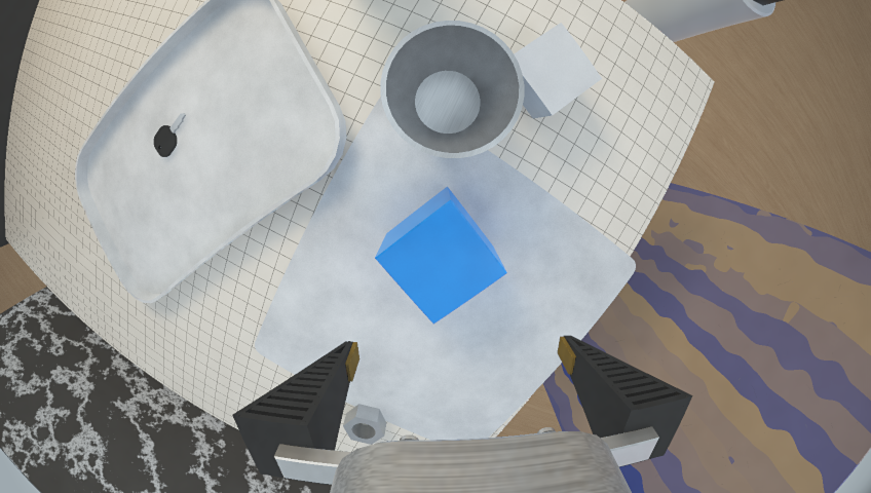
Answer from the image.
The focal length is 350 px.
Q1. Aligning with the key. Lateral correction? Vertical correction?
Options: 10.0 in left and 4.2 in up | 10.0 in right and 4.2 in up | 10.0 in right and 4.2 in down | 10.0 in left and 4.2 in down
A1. 10.0 in left and 4.2 in up

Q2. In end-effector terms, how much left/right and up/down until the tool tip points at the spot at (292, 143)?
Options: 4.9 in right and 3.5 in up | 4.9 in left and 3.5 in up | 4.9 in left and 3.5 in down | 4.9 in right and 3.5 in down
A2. 4.9 in left and 3.5 in up

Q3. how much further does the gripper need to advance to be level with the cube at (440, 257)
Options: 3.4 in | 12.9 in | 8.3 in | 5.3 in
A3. 3.4 in

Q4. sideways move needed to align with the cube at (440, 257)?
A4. 0.3 in left

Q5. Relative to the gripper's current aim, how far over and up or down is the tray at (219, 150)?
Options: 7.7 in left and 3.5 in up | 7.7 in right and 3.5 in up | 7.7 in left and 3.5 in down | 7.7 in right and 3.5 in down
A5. 7.7 in left and 3.5 in up

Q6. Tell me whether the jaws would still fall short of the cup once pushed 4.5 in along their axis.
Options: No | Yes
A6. Yes

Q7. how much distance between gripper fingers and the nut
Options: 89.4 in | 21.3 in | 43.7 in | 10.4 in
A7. 10.4 in

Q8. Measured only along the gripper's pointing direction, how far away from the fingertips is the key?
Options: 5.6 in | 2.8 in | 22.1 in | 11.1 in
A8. 5.6 in

